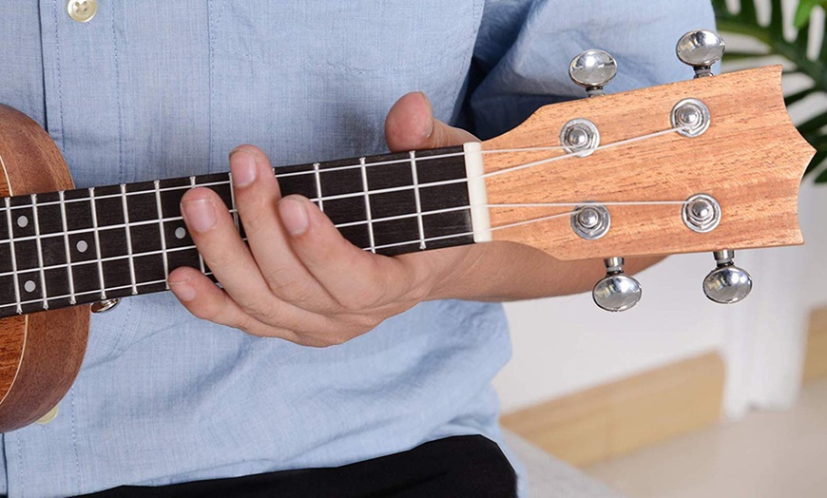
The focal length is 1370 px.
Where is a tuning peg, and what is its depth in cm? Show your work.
Pixel: (616, 288)
Edge pixels: (613, 258), (619, 311)
Size in pixels = sqrt((619 - 613)^2 + (311 - 258)^2) = 53 px
Physical size: about 1.9 cm
Distance = focal length * physical size / size in pixels = 1370 * 1.9 / 53 = 49.1 cm
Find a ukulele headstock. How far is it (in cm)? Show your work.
Pixel: (653, 171)
Edge pixels: (488, 194), (813, 151)
Size in pixels = sqrt((813 - 488)^2 + (194 - 151)^2) = 328 px
Physical size: about 11.5 cm
Distance = focal length * physical size / size in pixels = 1370 * 11.5 / 328 = 48.0 cm
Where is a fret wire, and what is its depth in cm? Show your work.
Pixel: (67, 249)
Edge pixels: (61, 190), (73, 303)
Size in pixels = sqrt((73 - 61)^2 + (303 - 190)^2) = 114 px
Physical size: about 4.2 cm
Distance = focal length * physical size / size in pixels = 1370 * 4.2 / 114 = 50.5 cm
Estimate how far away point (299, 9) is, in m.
0.554
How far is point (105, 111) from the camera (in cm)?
54.5
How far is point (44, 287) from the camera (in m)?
0.516
